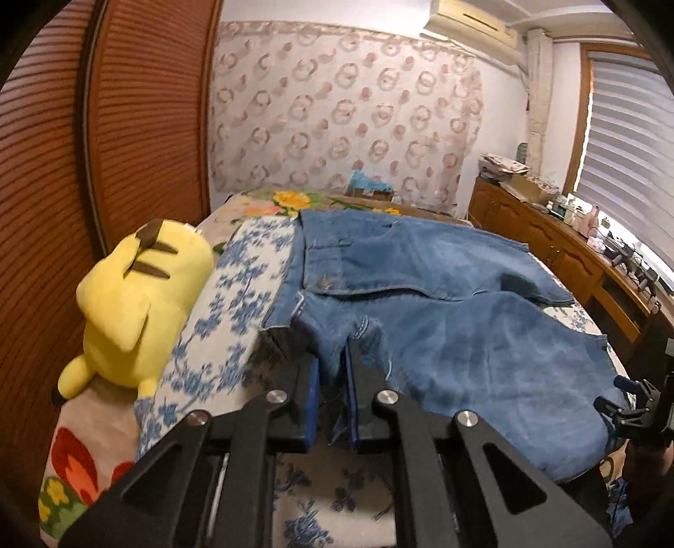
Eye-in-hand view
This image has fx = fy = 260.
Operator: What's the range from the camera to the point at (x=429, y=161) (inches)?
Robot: ~76.5 inches
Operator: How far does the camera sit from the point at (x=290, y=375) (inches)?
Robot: ~3.5 inches
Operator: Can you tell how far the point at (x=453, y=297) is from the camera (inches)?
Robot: ~10.4 inches
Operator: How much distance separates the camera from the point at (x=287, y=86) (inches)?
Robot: ~62.1 inches
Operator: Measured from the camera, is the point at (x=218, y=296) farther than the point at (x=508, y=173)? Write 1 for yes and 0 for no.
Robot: 0
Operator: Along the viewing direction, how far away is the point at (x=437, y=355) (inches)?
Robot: ~7.6 inches
